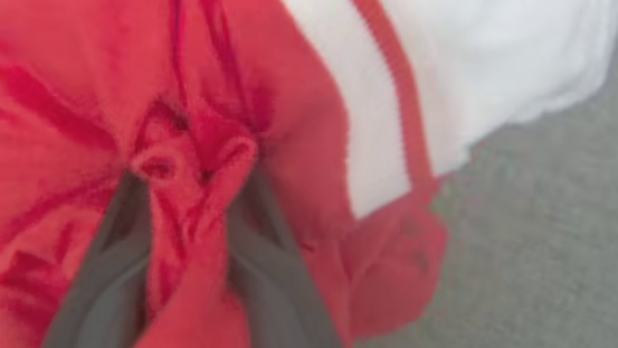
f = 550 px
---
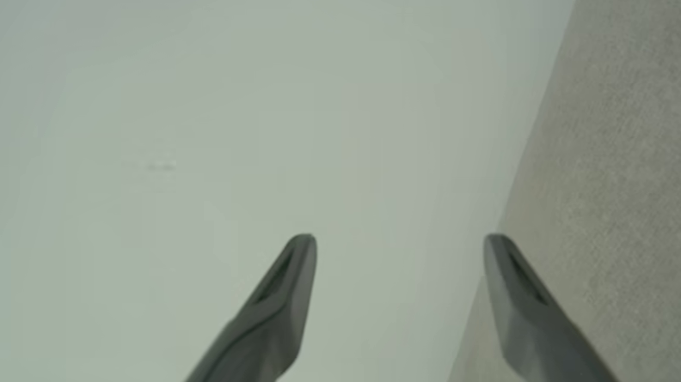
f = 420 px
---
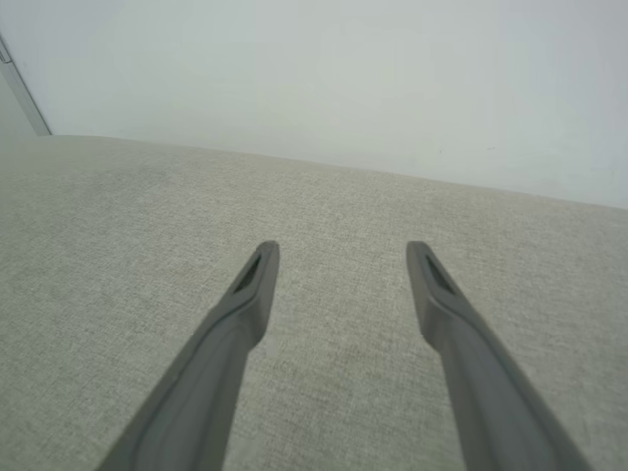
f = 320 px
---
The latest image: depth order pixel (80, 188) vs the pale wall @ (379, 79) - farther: The pale wall @ (379, 79)
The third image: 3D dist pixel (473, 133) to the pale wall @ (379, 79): 16 cm
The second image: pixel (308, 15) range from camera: 58 cm
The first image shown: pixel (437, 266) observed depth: 16 cm
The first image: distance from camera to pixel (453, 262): 16 cm
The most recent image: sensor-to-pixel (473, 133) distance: 45 cm
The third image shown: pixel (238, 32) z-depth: 50 cm
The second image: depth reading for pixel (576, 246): 26 cm
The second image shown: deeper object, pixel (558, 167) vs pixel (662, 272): Pixel (558, 167)
